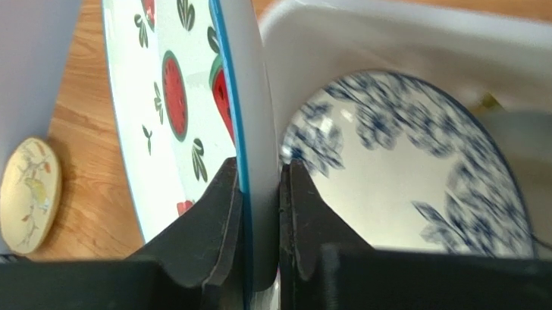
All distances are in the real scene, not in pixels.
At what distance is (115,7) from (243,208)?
7.21 inches

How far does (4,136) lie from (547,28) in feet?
2.885

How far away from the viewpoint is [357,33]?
0.344 metres

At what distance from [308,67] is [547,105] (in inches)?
6.90

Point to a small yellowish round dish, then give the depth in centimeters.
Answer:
(30, 192), 84.3 centimeters

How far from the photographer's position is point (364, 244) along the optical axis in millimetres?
83

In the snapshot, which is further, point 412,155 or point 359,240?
point 412,155

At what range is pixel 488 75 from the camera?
0.326 meters

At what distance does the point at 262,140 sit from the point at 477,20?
201mm

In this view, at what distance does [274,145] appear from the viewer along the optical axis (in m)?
0.114

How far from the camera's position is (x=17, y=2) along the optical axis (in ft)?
2.680

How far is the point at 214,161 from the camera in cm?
18.5

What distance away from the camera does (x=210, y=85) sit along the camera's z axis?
0.173 meters

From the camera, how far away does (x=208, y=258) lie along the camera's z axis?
0.077m

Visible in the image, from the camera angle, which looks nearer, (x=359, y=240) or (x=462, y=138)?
(x=359, y=240)

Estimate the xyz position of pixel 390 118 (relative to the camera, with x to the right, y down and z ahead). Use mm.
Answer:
(73, -24, 316)

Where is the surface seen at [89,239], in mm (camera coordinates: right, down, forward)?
(-281, 127, 741)

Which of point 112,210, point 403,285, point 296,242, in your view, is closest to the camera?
point 403,285
